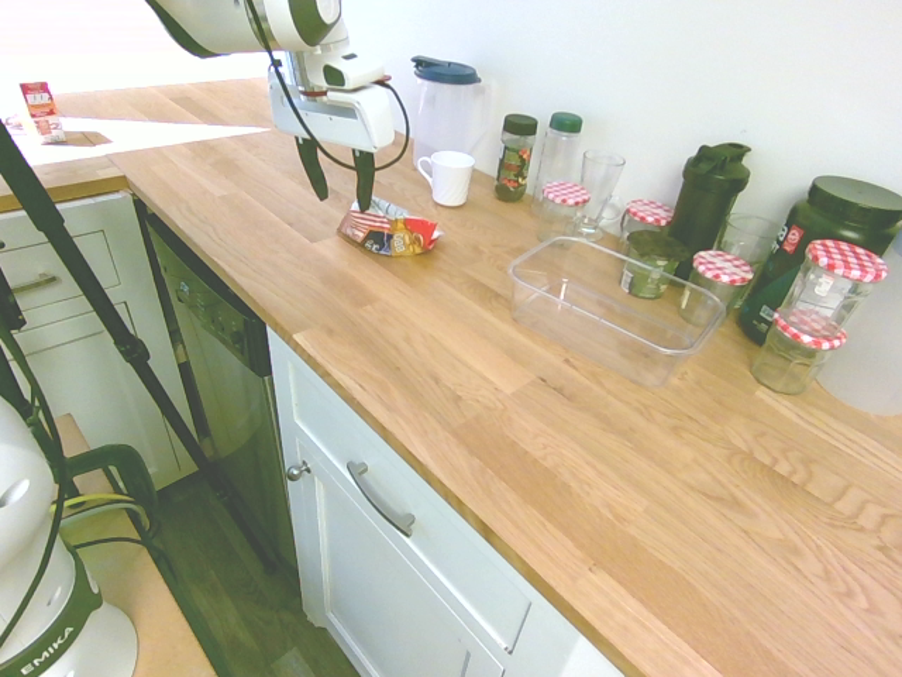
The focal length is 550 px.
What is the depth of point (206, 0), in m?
0.550
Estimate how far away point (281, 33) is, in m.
0.566
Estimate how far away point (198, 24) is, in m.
0.564
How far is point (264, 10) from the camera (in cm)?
54.8
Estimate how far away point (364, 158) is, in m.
0.735
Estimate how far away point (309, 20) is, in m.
0.560
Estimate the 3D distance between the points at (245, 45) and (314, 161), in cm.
22.0
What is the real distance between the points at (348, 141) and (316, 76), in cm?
8.5
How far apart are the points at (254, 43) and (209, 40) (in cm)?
4.7
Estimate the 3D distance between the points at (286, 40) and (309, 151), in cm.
21.8
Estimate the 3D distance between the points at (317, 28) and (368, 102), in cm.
10.7
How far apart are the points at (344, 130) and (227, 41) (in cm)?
17.0
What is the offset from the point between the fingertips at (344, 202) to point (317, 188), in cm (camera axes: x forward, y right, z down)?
0.2, -4.0, -2.1
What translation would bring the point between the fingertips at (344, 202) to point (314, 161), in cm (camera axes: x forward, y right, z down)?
-1.9, -3.9, -5.5
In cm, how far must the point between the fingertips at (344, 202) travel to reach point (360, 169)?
8.4
